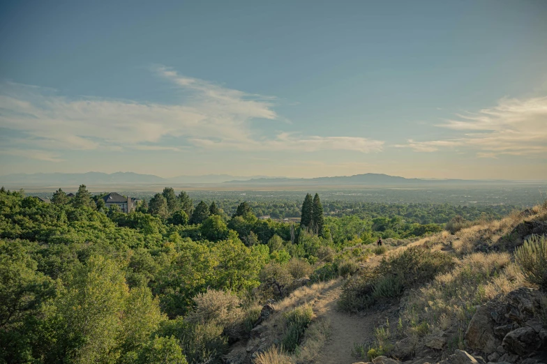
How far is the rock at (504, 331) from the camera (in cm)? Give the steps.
Opposite edges: (494, 333), (513, 328)
Actual size ≈ 34.8 cm
Size in pixels = √((513 - 494)² + (333 - 328)²) = 20 px
Focal length ≈ 270 px
Depth = focal length × actual size / size in pixels = 270 × 34.8 / 20 = 469.8 cm
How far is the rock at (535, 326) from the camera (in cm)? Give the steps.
Opposite edges: (528, 320), (541, 330)
Actual size ≈ 27.5 cm
Size in pixels = √((541 - 528)² + (330 - 320)²) = 16 px
Depth = focal length × actual size / size in pixels = 270 × 27.5 / 16 = 464.1 cm
